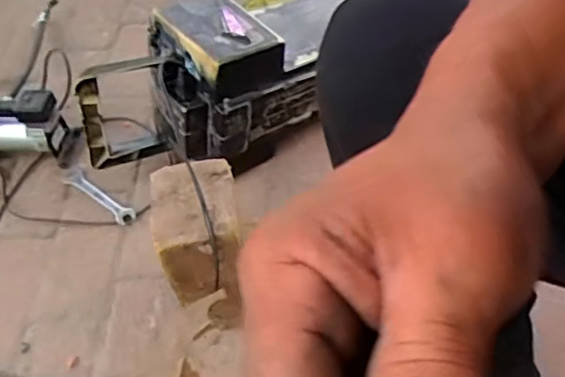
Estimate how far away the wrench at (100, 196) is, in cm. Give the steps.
Edge pixels: (67, 172), (133, 221)
Physical size across the line of sight ≈ 11.9 cm
Size in the image = √((133 - 67)² + (221 - 172)²) = 82 px
Focal length ≈ 610 px
Depth = focal length × physical size / size in the image = 610 × 11.9 / 82 = 88.5 cm
